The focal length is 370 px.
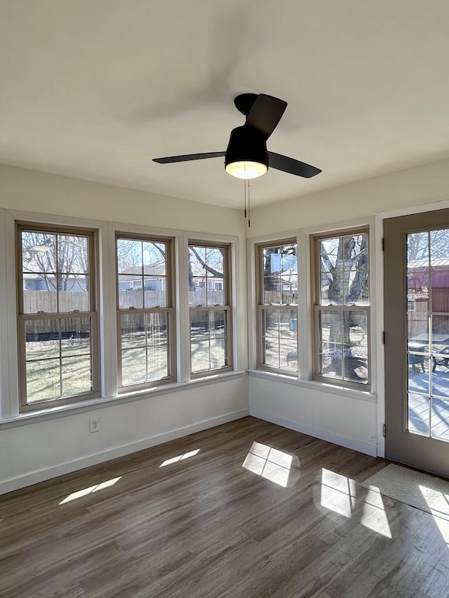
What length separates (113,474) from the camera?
322cm

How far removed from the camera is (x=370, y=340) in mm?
3553

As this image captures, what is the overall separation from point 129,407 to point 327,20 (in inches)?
132

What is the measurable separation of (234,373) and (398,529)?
2.45m

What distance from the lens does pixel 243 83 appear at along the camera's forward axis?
1.90m

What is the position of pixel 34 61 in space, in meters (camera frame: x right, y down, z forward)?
(-0.87, -1.09, 1.71)

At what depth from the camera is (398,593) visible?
6.22 feet

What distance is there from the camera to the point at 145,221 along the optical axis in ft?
12.4

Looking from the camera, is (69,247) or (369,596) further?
(69,247)

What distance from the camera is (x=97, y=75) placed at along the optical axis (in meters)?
1.82

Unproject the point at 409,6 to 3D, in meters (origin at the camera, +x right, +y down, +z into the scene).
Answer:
(0.70, -1.10, 1.40)

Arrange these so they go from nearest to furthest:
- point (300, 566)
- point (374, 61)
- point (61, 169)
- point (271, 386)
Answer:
1. point (374, 61)
2. point (300, 566)
3. point (61, 169)
4. point (271, 386)

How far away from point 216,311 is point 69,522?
259cm

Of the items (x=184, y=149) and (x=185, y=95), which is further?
(x=184, y=149)

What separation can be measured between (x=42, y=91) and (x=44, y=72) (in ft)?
0.62

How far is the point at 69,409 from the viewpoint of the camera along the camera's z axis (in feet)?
10.7

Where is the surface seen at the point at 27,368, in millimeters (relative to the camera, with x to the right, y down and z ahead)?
(-1680, 590, 3161)

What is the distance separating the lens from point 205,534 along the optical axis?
7.87 feet

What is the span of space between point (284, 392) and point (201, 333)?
119cm

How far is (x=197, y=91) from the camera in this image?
196cm

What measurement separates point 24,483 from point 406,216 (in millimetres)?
3932

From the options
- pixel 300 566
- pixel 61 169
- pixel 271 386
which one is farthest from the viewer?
pixel 271 386

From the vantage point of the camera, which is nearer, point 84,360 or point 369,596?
point 369,596
